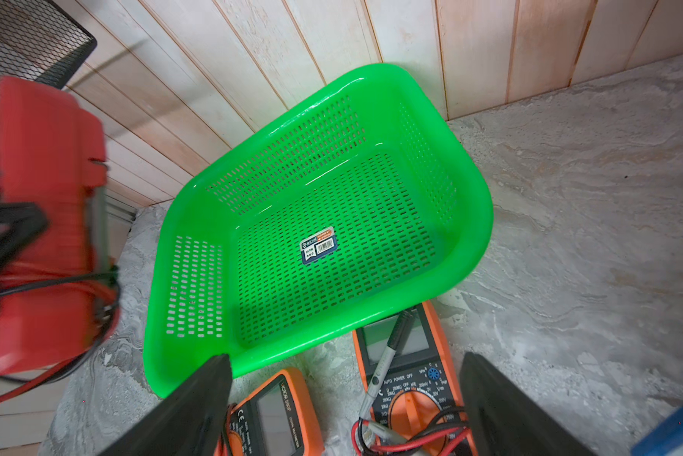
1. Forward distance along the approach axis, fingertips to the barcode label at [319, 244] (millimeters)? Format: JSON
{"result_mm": 239}
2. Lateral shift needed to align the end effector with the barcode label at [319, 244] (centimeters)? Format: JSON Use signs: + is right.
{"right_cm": -4.1}
